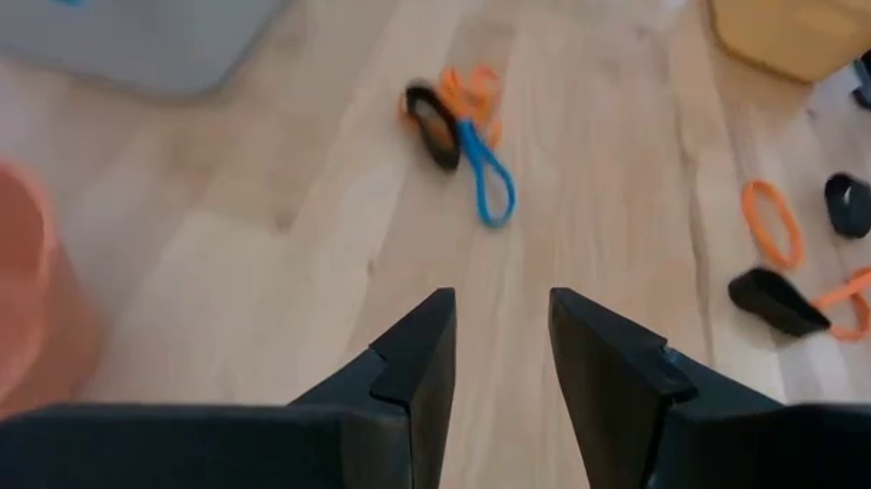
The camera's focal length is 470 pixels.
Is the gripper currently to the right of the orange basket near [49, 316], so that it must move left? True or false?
True.
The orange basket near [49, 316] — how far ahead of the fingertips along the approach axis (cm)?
Approx. 2.2 centimeters.
